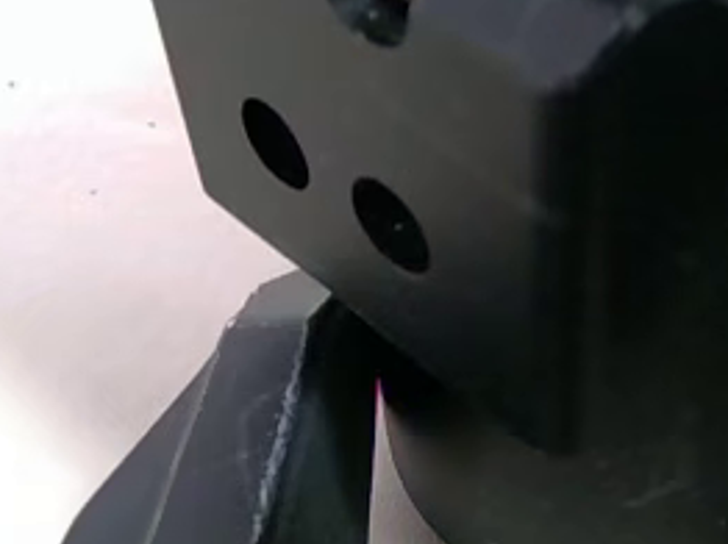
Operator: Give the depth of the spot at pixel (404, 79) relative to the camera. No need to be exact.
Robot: About 5 cm
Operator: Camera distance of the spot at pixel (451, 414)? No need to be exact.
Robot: About 8 cm
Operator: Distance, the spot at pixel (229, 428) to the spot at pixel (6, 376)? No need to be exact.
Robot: About 5 cm
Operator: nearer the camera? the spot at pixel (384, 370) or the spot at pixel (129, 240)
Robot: The spot at pixel (384, 370)
